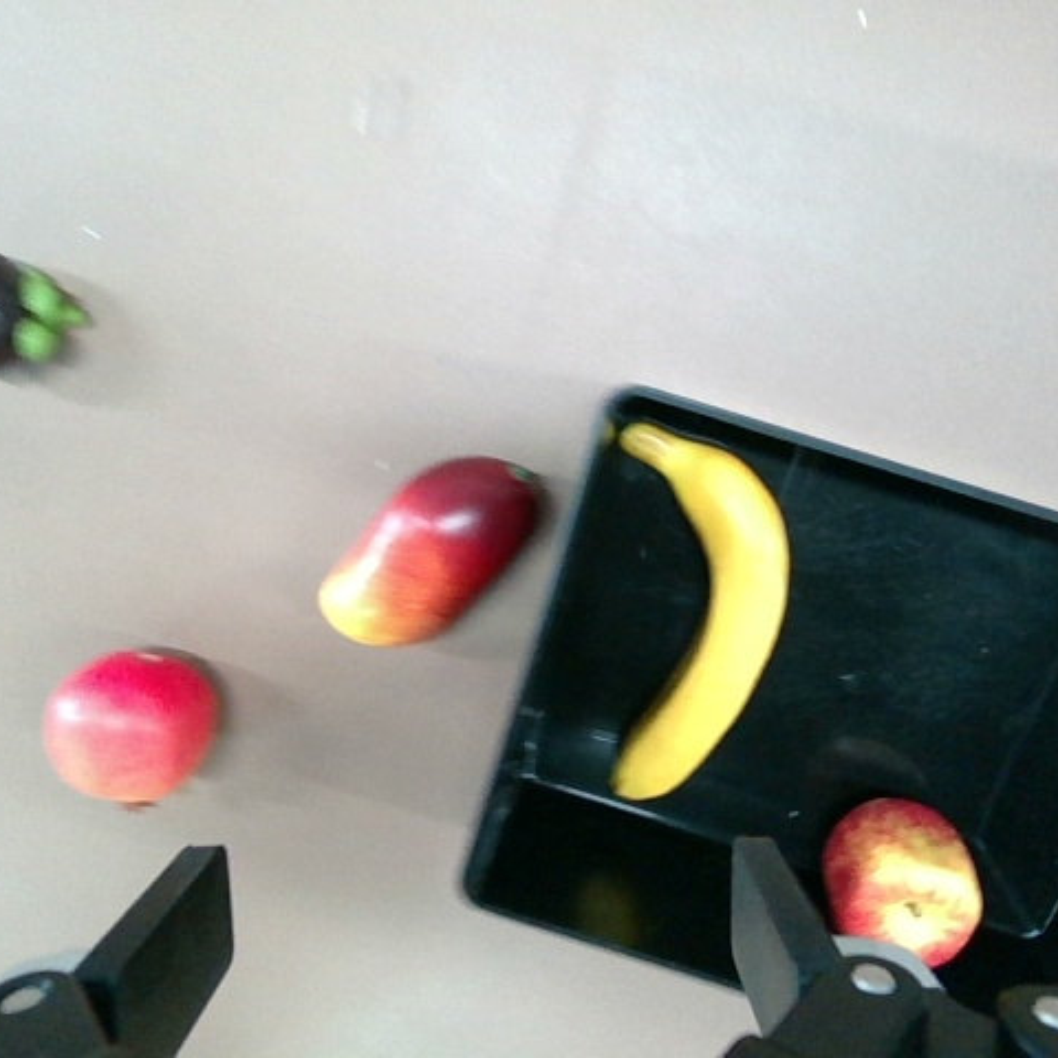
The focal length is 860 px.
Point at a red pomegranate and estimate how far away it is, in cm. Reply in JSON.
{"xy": [133, 724], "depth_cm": 42.6}
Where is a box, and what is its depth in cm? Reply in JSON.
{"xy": [986, 640], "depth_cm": 42.0}
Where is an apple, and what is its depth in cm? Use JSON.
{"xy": [900, 876], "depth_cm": 39.0}
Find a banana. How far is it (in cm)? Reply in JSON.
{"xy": [717, 602], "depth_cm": 39.5}
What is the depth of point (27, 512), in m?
0.466
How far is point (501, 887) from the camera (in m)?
0.392
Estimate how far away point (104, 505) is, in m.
0.459
